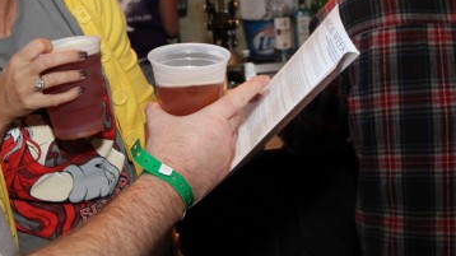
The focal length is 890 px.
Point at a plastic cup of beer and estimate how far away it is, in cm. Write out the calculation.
Pixel: (88, 101)
Edges: (75, 139), (84, 36)
Apparent size = √((84 − 75)² + (139 − 36)²) = 103 px
True size ≈ 12.4 cm
Depth = focal length × true size ÷ apparent size = 890 × 12.4 ÷ 103 = 107.1 cm
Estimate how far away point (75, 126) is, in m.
1.068
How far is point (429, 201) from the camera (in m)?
1.293
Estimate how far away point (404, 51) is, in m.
1.286
